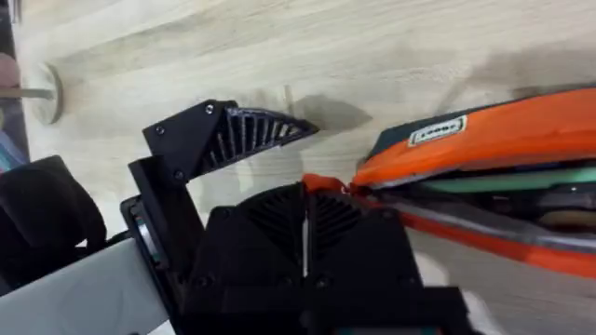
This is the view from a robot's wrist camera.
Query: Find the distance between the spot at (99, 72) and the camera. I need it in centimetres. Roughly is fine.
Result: 49 centimetres
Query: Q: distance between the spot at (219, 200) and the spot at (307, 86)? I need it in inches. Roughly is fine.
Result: 7 inches
